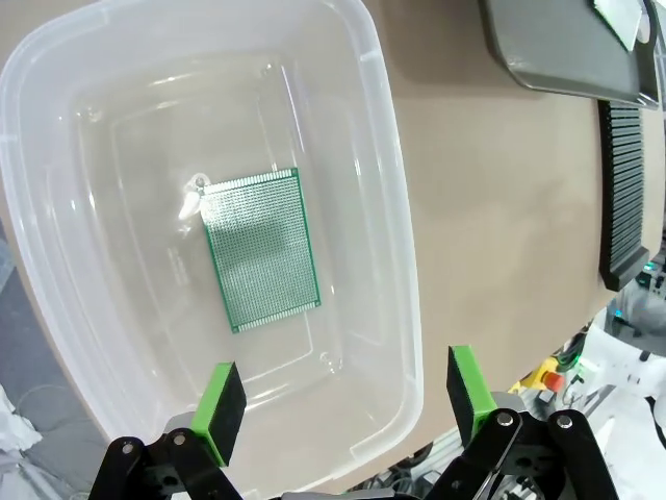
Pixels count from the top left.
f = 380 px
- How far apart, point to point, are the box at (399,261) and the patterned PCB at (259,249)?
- 4.4 inches
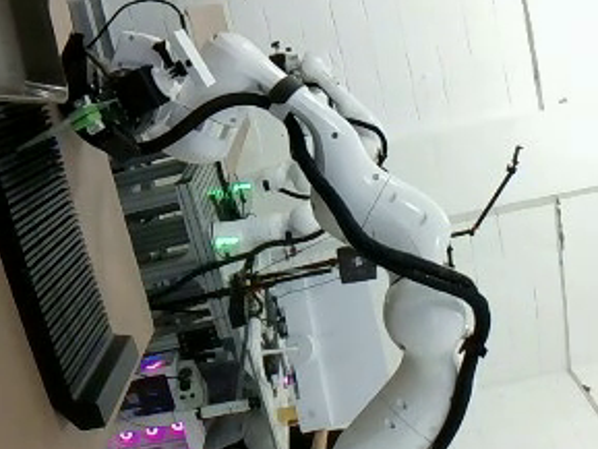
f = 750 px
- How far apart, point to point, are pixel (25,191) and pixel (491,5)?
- 148.6 inches
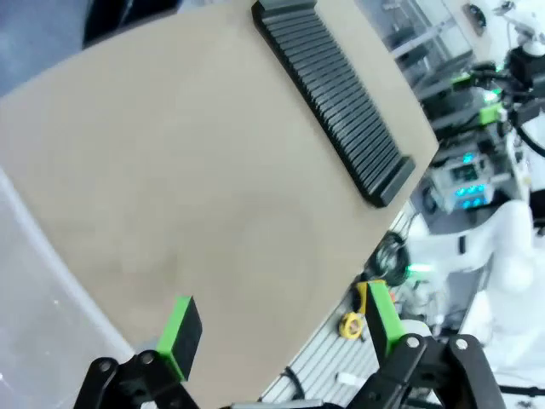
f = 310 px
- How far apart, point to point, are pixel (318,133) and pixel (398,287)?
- 20.6 inches
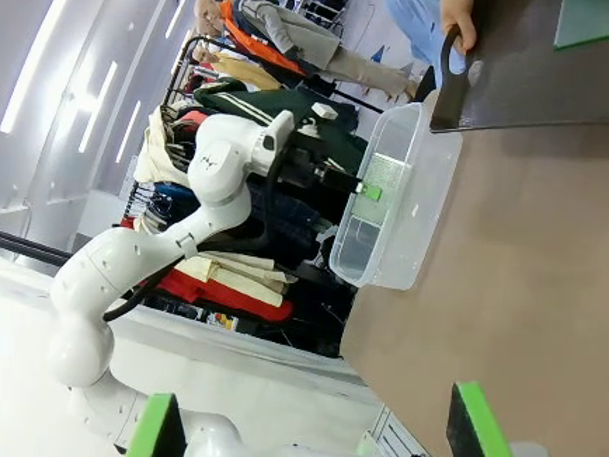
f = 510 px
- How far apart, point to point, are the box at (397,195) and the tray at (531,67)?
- 12.2 inches
